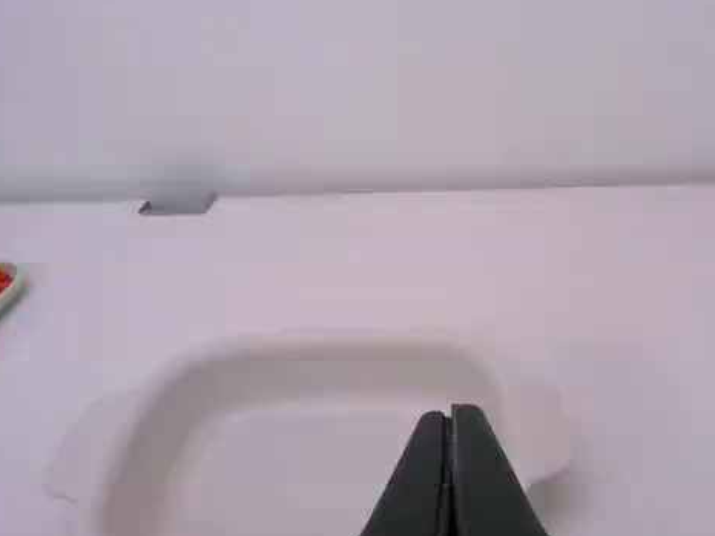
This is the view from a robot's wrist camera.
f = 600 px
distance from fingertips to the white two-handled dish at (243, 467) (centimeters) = 26
